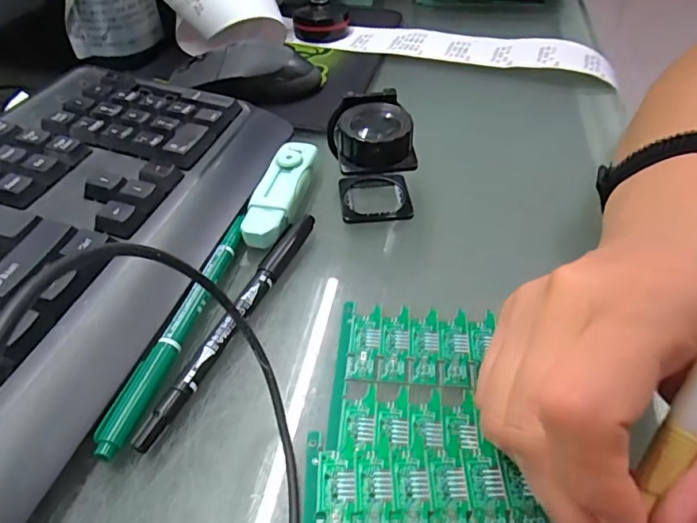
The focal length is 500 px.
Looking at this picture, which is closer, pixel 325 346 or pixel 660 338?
pixel 660 338

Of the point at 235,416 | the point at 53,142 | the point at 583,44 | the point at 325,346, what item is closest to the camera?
the point at 235,416

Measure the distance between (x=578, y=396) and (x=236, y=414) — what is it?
13.1 cm

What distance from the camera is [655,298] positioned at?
0.136m

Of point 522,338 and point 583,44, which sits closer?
point 522,338

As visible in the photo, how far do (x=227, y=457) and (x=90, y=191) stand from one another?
0.158 m

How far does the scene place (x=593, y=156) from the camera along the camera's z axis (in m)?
0.403

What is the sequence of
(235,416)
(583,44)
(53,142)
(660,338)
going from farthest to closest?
(583,44)
(53,142)
(235,416)
(660,338)

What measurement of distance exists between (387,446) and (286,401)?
0.044 meters

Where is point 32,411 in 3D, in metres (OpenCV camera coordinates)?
(-0.113, 0.054, 0.181)

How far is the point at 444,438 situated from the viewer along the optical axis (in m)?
0.191

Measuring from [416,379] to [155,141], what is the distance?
20.0 centimetres

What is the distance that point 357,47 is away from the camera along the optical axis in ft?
1.505

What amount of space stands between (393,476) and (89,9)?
1.353 ft

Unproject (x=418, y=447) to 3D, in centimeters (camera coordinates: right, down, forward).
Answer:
(2.6, 6.9, 18.8)

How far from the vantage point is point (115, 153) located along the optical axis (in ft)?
0.951

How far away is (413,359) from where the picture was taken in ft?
0.712

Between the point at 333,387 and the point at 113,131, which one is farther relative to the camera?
the point at 113,131

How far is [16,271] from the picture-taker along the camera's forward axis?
21.7 cm

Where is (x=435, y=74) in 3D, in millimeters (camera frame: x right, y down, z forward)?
(75, -160, 433)

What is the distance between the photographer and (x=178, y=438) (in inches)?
7.68

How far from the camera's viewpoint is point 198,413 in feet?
0.665

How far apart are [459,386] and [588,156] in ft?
0.921
